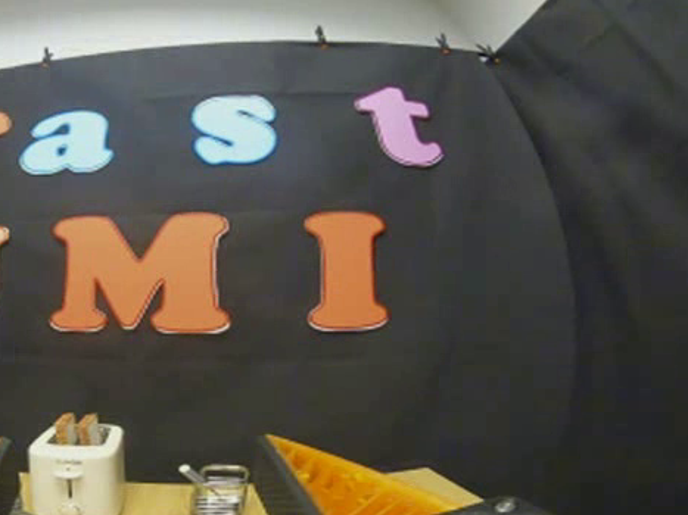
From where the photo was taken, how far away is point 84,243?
83.8 centimetres

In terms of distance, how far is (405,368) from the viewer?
3.154 ft

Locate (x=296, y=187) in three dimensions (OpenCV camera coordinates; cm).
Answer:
(-9.1, -16.1, 97.7)

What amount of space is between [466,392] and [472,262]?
31.1cm

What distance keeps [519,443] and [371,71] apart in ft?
3.409

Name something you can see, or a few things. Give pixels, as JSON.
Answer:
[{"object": "small clear cup-like container", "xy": [220, 498]}, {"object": "white toaster", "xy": [74, 474]}]

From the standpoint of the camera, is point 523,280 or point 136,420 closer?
point 136,420

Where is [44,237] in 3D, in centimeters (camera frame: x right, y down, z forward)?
(-59.2, -5.2, 83.1)

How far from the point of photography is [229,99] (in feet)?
3.261

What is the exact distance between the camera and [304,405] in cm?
88.7

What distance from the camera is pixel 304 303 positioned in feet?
3.046

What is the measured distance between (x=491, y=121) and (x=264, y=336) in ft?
2.694

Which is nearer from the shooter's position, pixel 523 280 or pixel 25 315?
pixel 25 315

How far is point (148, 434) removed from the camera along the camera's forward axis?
0.798 meters

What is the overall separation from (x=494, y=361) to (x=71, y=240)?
95.3 centimetres

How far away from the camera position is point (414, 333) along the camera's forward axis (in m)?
0.982

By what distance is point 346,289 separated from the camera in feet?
3.134
